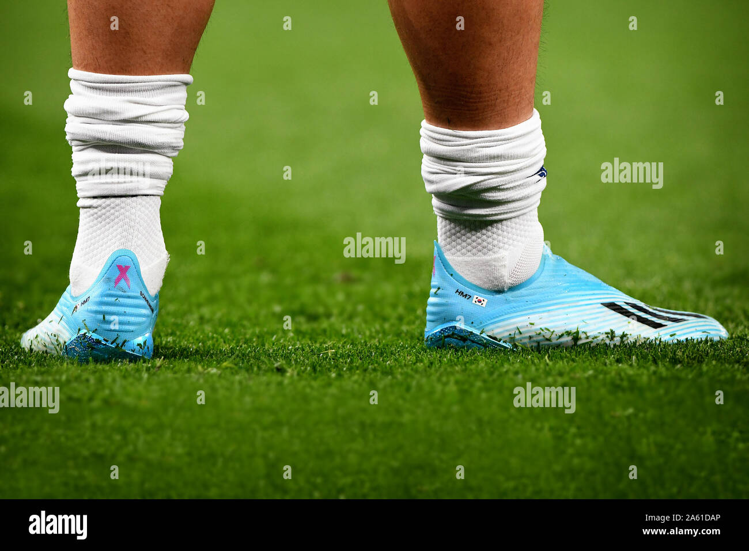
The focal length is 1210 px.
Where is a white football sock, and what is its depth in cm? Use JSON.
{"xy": [124, 167], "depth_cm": 105.7}
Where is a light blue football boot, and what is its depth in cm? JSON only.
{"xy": [548, 311], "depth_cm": 113.0}
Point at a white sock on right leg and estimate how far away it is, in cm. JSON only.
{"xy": [487, 199], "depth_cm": 107.8}
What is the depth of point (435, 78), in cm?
105.4
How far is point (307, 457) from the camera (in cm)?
91.5
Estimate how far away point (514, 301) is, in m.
1.13
